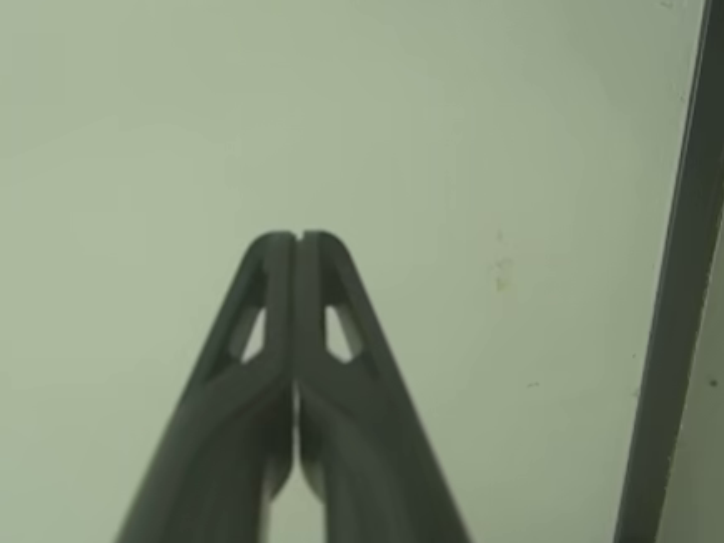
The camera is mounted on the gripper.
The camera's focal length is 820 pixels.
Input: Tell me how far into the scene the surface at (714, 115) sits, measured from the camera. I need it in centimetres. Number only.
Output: 70.8
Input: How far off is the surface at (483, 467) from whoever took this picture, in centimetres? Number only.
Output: 86.2
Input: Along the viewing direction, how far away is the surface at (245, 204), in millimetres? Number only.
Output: 662
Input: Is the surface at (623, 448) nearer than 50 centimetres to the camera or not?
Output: no
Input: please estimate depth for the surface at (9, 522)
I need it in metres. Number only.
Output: 0.772
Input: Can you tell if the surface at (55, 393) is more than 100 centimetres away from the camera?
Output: no
